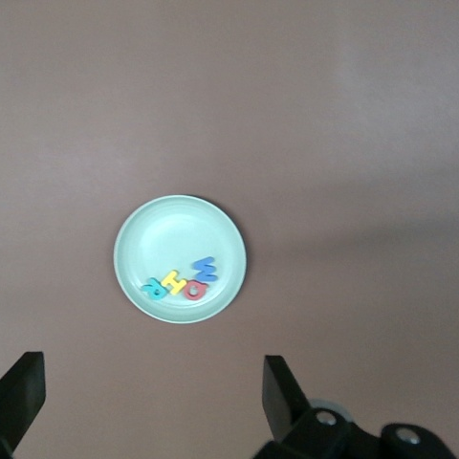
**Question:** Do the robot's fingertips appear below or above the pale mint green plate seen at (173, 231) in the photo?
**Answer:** Below.

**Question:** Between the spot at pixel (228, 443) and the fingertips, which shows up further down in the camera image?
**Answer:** The spot at pixel (228, 443).

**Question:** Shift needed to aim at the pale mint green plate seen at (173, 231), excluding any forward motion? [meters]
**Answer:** Right: 0.003m, up: 0.028m.

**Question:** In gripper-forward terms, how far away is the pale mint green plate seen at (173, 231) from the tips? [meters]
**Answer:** 0.418m.

